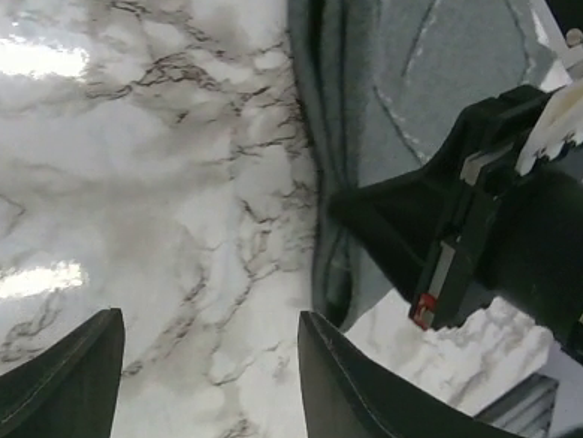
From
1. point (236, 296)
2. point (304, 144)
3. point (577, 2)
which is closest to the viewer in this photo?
point (577, 2)

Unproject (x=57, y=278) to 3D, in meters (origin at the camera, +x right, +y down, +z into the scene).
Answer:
(-0.094, 0.024, 0.226)

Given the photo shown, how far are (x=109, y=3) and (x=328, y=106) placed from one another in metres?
0.14

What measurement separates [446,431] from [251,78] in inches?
9.48

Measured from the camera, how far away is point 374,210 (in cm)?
30.4

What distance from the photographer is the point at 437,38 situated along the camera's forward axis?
41.7 centimetres

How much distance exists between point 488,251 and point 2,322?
0.19 metres

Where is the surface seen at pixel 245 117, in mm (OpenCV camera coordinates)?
(-23, -50, 292)

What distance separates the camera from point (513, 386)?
2.292 feet

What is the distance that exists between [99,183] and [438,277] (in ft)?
0.48

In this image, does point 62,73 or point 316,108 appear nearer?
point 62,73

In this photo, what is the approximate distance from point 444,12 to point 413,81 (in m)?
0.05

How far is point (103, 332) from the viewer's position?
121mm

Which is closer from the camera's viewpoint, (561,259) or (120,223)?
(561,259)

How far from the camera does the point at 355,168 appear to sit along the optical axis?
1.122 feet

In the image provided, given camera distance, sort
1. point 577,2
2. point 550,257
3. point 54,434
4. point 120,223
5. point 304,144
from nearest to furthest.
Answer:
point 54,434 → point 577,2 → point 550,257 → point 120,223 → point 304,144

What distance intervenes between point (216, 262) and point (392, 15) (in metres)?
0.20

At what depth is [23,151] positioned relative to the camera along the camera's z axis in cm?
20.7

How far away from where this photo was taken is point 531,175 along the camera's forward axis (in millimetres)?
227

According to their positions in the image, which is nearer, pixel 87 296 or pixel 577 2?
pixel 577 2

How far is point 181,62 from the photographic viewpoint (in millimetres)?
256

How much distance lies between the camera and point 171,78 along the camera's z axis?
253 millimetres

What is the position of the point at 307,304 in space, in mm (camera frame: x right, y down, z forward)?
(9, 52, 358)
